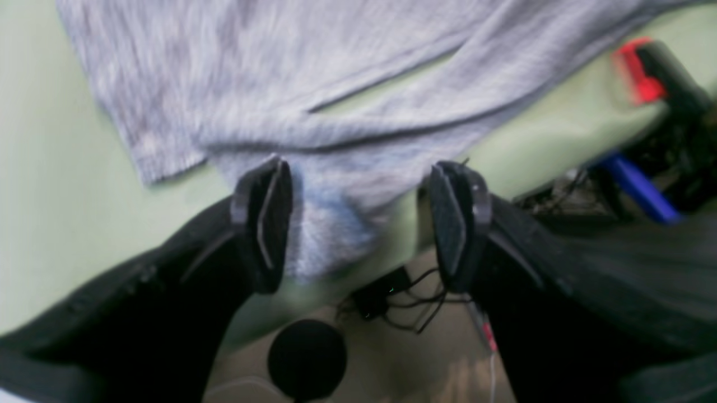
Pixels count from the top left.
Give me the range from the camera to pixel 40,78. Maybe 158 mm.
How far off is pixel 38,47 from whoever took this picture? Pixel 38,47 sits about 159 mm away.
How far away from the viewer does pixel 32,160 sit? Pixel 32,160 sits about 155 mm away.
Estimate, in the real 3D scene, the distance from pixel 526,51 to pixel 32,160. Roughly 267 mm in a straight line.
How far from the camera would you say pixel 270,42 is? Around 163 mm.
